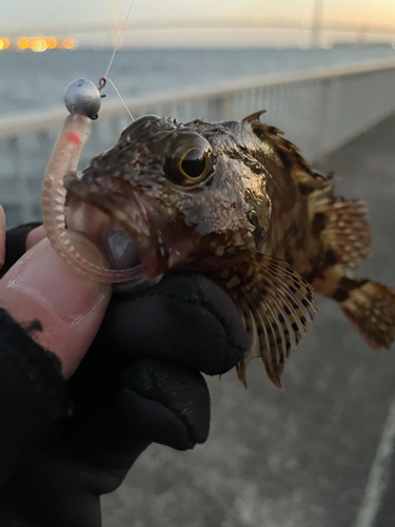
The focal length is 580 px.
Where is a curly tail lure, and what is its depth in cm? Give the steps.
Location: (64, 166)
Endpoints: (71, 83), (77, 271)
Apparent size = √((77 - 71)² + (271 - 83)²) = 188 px
Real size ≈ 3.3 cm
Depth = focal length × real size / apparent size = 580 × 3.3 / 188 = 10.2 cm
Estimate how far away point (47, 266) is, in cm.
11.1
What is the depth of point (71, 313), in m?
0.110
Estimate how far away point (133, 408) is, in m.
0.118
